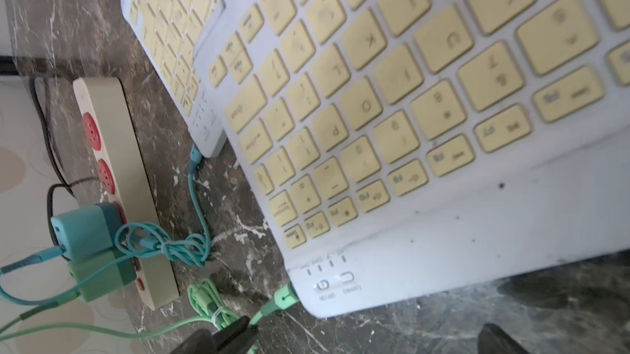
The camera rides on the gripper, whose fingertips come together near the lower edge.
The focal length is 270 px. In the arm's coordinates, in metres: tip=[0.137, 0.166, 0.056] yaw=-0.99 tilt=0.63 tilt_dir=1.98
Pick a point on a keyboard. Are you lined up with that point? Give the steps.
Keyboard: pixel (406, 74)
Where the gripper would land, going straight down: (408, 264)
Offset right in the picture ~ 0.002 m
Offset up in the picture ~ 0.081 m
Picture right, in the arm's axes = (cos(yaw), sin(yaw)) = (cos(-0.99), sin(-0.99)) = (0.549, -0.836)
Picture up, in the arm's axes = (-sin(yaw), cos(yaw)) = (0.836, 0.549)
Move = offset right * picture right + offset up * picture up = 0.002 * (0.549, -0.836) + 0.081 * (0.836, 0.549) = (0.069, 0.043) m
Goal = tip + move = (0.137, 0.166) + (0.069, 0.043) = (0.206, 0.209) m
Distance to move = sqrt(0.069**2 + 0.043**2) = 0.081 m
Lined up (within 0.02 m)? 0.081 >= 0.02, so no
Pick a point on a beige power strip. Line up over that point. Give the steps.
Beige power strip: pixel (99, 94)
Where the gripper would land, going straight down: (408, 264)
Offset right in the picture ~ -0.317 m
Offset up in the picture ~ 0.065 m
Picture right, in the arm's axes = (cos(yaw), sin(yaw)) = (cos(-0.99), sin(-0.99)) = (0.549, -0.836)
Picture up, in the arm's axes = (-sin(yaw), cos(yaw)) = (0.836, 0.549)
Move = offset right * picture right + offset up * picture up = -0.317 * (0.549, -0.836) + 0.065 * (0.836, 0.549) = (-0.120, 0.301) m
Goal = tip + move = (0.137, 0.166) + (-0.120, 0.301) = (0.017, 0.467) m
Distance to move = sqrt((-0.120)**2 + 0.301**2) = 0.324 m
Lined up before the move (within 0.02 m)? 0.324 >= 0.02, so no
